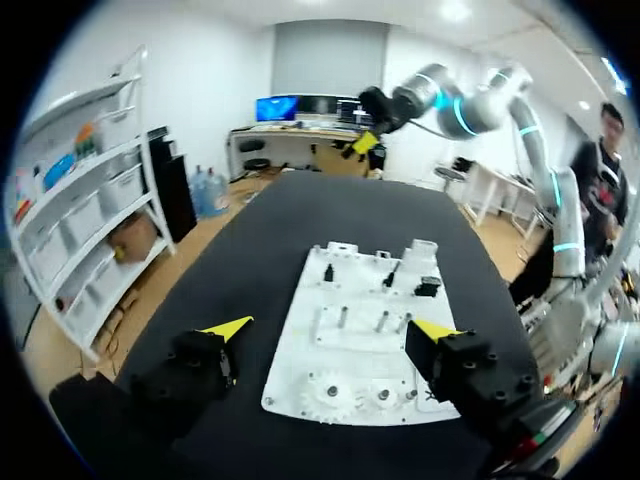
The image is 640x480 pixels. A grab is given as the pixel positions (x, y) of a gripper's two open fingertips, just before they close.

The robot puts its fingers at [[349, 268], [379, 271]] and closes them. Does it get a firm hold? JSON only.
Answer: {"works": false, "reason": "misses"}

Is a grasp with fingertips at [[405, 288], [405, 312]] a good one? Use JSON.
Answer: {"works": false, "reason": "misses"}

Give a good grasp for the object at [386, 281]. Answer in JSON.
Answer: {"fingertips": [[374, 284], [396, 291]]}

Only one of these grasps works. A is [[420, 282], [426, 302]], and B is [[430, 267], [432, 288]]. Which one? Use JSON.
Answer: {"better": "A", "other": "misses"}

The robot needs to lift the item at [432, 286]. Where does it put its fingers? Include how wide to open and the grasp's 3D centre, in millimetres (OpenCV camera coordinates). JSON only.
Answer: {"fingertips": [[419, 282], [427, 303]], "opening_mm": 46, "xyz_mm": [150, 77, 309]}

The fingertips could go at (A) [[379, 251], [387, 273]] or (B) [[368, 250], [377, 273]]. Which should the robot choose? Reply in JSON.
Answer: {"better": "A", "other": "slips"}

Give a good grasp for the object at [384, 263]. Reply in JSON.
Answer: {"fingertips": [[370, 260], [393, 261]]}

